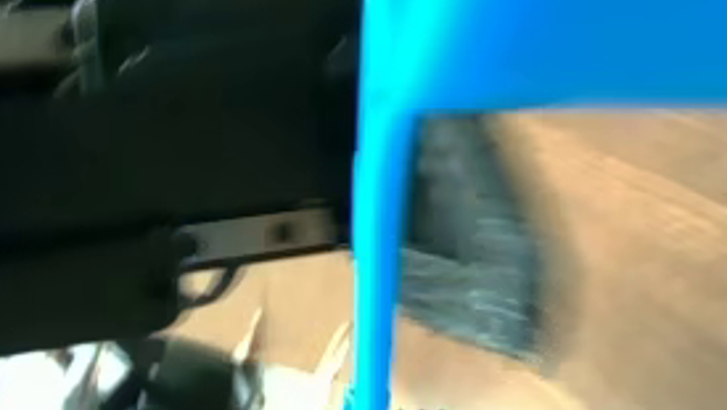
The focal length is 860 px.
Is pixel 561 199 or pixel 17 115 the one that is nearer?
pixel 17 115

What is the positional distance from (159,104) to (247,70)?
0.02 m

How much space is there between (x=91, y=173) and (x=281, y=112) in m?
0.04

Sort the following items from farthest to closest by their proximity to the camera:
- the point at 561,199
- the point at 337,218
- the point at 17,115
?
the point at 561,199, the point at 337,218, the point at 17,115

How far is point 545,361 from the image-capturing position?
2.072 ft

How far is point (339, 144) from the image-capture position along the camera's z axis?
177 millimetres

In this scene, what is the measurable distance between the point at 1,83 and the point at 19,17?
0.01m

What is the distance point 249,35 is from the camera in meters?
0.16

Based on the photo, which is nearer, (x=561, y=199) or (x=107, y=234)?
(x=107, y=234)

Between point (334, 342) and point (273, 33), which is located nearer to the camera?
point (273, 33)

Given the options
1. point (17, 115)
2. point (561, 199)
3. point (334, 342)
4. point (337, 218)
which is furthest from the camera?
point (334, 342)

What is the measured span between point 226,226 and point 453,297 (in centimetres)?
6.0

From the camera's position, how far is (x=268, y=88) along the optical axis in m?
0.17

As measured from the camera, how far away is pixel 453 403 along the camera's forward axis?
2.377 ft

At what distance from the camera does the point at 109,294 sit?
167mm

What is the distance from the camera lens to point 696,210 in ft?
1.77

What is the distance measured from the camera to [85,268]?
16.4 centimetres

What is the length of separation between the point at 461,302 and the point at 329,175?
0.186ft

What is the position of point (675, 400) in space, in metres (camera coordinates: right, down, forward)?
(0.183, 0.114, 0.503)

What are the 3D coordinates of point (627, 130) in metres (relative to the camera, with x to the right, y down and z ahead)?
(0.197, -0.055, 0.631)

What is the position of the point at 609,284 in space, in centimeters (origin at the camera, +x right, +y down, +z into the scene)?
(17.0, 5.4, 59.2)

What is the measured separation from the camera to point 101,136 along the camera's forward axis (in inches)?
6.45
